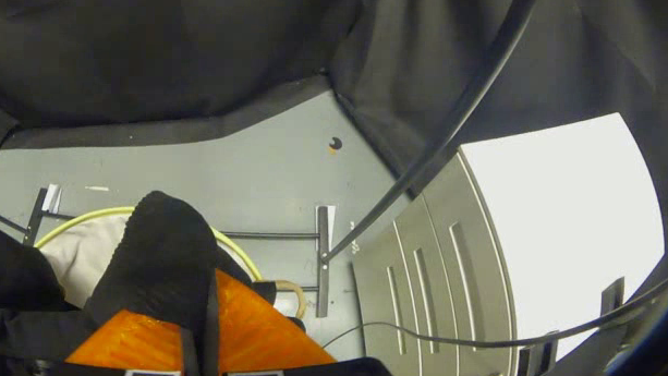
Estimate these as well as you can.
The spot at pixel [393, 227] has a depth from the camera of 56.0 centimeters.
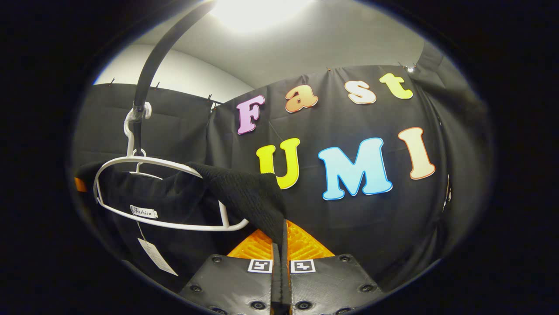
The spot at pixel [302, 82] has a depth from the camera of 90.9 centimeters.
